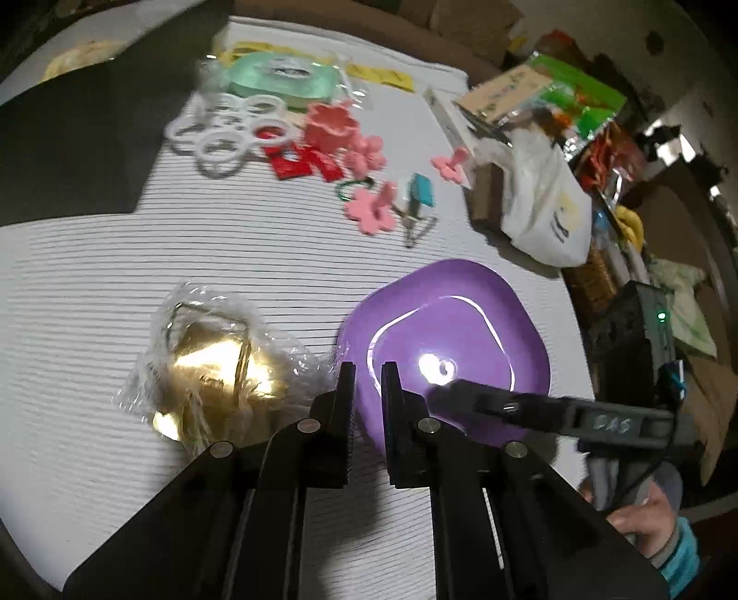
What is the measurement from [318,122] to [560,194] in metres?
0.27

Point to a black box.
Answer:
(78, 134)

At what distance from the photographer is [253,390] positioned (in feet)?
0.46

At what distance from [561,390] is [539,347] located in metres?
0.13

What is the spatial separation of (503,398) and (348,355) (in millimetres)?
90

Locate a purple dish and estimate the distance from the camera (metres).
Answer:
[442, 341], 0.189 metres

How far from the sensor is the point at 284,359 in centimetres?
15.4

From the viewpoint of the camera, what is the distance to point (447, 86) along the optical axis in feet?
1.40

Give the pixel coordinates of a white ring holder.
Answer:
[226,134]

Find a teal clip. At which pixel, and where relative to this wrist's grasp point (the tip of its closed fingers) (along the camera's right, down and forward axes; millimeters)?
(422, 191), offset (46, -120, 83)

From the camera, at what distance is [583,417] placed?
9.3 cm

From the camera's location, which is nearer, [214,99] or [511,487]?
[511,487]

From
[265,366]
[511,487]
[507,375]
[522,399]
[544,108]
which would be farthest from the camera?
[544,108]

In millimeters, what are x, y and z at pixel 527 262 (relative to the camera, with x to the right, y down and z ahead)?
(196, -43, 300)

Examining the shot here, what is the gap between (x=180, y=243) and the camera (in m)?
0.15

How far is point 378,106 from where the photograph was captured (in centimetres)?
30.2

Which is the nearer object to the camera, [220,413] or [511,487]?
[511,487]

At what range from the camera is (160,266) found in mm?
140

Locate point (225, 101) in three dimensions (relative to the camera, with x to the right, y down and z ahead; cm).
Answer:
(-13.3, -18.7, 19.7)

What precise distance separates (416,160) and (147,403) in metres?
0.32

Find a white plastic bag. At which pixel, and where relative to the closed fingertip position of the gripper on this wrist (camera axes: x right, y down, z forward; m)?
(544,203), offset (0.187, -0.133, 0.109)

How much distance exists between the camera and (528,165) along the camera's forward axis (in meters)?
0.24
